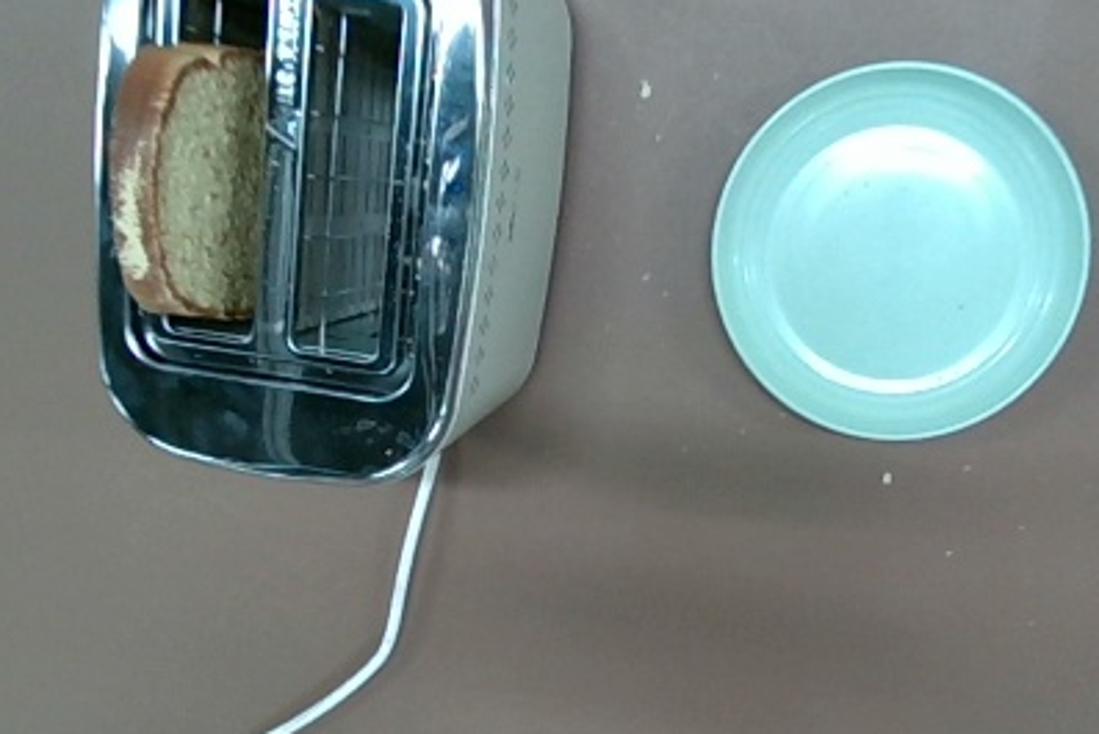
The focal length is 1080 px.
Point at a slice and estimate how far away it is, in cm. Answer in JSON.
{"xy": [186, 123], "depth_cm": 39.1}
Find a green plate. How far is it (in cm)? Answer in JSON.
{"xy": [901, 231], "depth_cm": 58.1}
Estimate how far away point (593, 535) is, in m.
0.633
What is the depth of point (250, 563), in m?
0.648
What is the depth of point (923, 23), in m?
0.563
